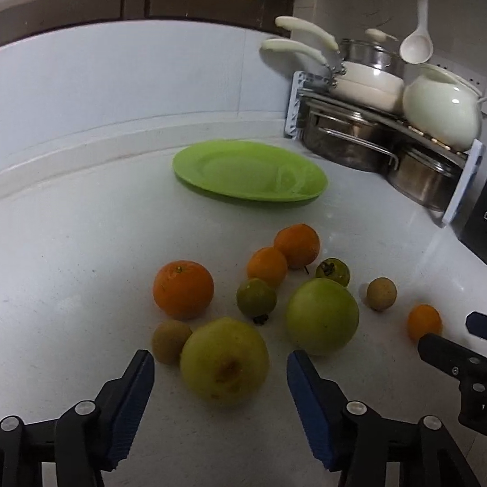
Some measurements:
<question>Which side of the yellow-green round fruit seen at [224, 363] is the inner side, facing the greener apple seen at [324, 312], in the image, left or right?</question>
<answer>Right.</answer>
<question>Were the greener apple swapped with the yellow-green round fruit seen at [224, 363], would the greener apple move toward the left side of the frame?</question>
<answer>Yes.</answer>
